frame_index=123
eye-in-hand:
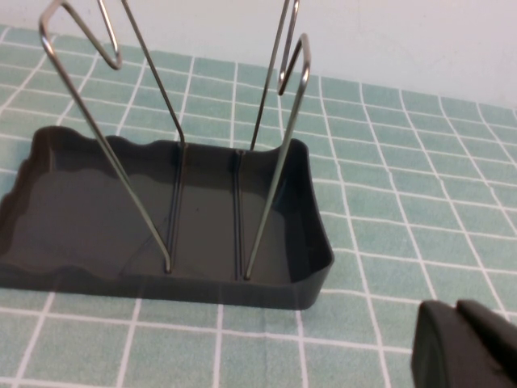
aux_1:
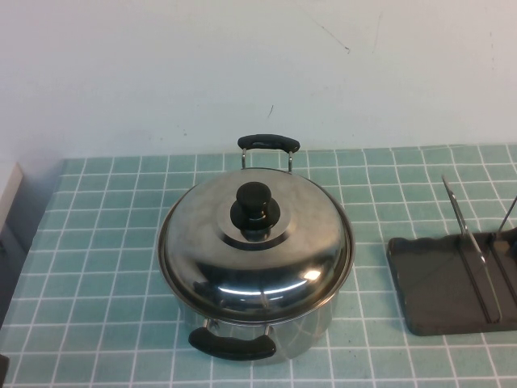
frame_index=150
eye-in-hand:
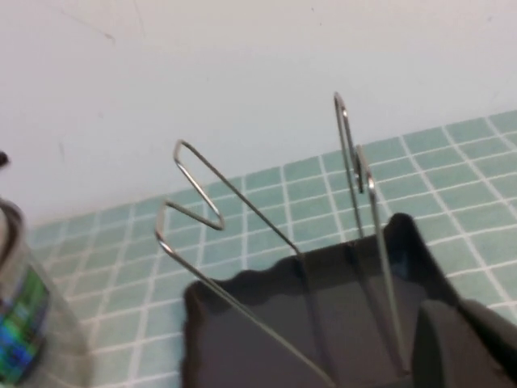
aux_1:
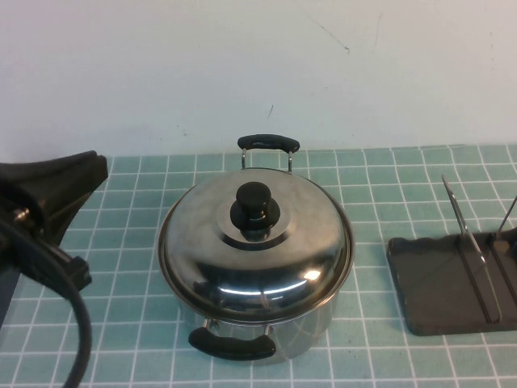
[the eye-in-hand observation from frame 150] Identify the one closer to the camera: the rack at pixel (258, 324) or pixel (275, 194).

the rack at pixel (258, 324)

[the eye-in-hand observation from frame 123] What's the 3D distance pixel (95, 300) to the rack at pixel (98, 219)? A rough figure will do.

7 centimetres

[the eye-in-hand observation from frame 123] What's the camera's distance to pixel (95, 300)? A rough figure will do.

30 centimetres

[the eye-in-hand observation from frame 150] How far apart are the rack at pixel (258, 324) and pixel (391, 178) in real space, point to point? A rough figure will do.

24 centimetres

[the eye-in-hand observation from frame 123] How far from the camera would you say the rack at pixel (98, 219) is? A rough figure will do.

35 centimetres

